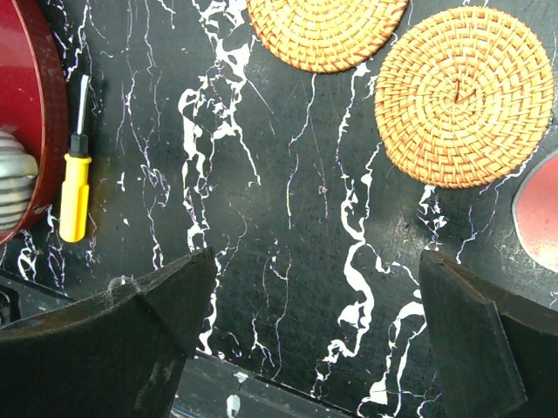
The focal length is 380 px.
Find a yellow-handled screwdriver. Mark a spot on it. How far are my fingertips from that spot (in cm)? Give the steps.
Where the fingertips would meet: at (313, 257), depth ~ 14.9 cm
Yellow-handled screwdriver: at (75, 189), depth ~ 32.2 cm
Ahead = object depth - fingertip depth = 32.2 - 14.9 = 17.3 cm
Right of the fingertips ~ -21.4 cm
Down from the fingertips ~ -3.8 cm
Total distance = sqrt(ahead**2 + right**2 + down**2) = sqrt(17.3**2 + (-21.4)**2 + (-3.8)**2) = 27.8 cm
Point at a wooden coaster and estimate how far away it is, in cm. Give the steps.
Location: (465, 80)
Opposite edges: (375, 97), (553, 97)
Size in pixels = 553 - 375 = 178 px
Actual size ~ 9.6 cm
Distance from the camera = focal length * actual size / size in pixels = 380 * 9.6 / 178 = 20.5 cm
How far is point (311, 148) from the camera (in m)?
0.255
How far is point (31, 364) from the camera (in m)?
0.059
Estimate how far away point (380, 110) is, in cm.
23.0
